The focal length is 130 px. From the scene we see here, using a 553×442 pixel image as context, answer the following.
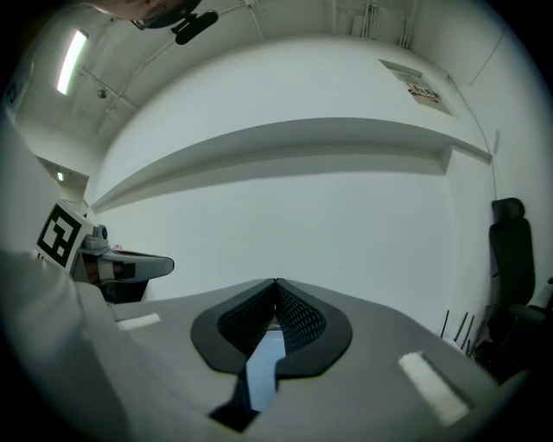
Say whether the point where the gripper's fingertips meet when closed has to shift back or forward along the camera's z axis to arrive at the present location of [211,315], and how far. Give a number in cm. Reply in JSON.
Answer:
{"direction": "back", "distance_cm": 5.5}

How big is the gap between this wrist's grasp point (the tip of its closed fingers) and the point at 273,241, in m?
0.427

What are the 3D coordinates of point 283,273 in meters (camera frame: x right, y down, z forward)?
(0.029, 0.230, 0.495)

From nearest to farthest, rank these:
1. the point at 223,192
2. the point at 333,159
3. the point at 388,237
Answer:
the point at 388,237
the point at 333,159
the point at 223,192

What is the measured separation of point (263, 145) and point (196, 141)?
0.332m

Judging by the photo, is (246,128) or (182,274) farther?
(182,274)

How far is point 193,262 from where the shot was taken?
587 millimetres

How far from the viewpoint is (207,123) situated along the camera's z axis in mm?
528

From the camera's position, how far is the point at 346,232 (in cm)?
47.9

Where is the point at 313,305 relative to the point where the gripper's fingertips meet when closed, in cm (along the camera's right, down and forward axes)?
(2.9, -0.1, -4.0)

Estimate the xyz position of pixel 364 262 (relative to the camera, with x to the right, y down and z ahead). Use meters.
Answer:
(0.345, 0.185, 0.440)

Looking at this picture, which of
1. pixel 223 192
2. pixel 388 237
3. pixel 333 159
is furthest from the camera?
pixel 223 192

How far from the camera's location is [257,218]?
1.846 ft

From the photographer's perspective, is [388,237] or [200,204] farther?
[200,204]

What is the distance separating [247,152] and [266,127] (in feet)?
0.658

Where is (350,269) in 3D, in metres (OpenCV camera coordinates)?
(0.288, 0.210, 0.446)

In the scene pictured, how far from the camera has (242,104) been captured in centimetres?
50.4

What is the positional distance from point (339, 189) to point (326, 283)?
387 mm

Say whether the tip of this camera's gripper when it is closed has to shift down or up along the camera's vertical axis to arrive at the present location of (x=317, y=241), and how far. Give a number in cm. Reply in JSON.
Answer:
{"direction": "down", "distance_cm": 4.8}

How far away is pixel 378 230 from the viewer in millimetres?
451

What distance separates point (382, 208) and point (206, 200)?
2.742 ft

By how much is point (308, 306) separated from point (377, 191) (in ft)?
1.994

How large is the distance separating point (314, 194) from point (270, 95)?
0.513 meters

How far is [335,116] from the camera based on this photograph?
15.72 inches

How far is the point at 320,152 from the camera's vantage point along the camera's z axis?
56.2 centimetres

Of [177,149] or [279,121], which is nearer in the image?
[279,121]

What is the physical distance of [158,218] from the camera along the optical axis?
2.328ft
